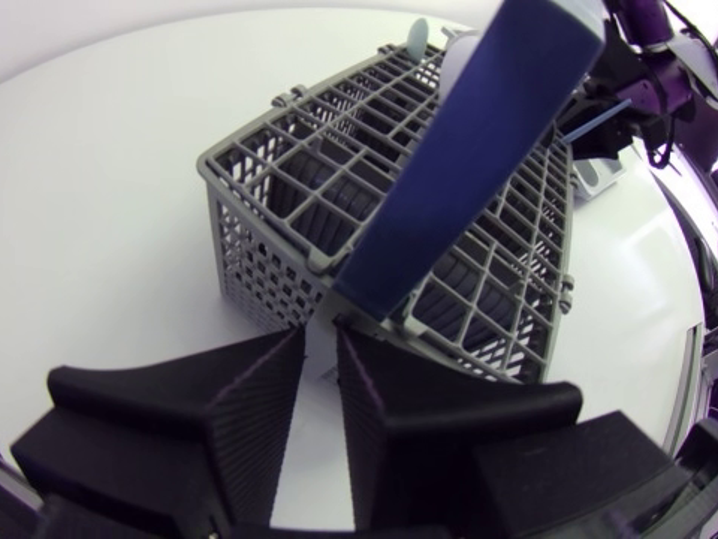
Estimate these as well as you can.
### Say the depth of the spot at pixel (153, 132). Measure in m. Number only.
0.245

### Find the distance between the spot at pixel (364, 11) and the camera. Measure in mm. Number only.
522

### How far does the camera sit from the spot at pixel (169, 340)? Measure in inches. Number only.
7.1

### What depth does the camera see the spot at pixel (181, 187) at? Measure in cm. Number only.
23.0

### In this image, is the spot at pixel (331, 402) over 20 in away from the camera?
nope

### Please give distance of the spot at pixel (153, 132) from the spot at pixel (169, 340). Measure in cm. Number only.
19.1

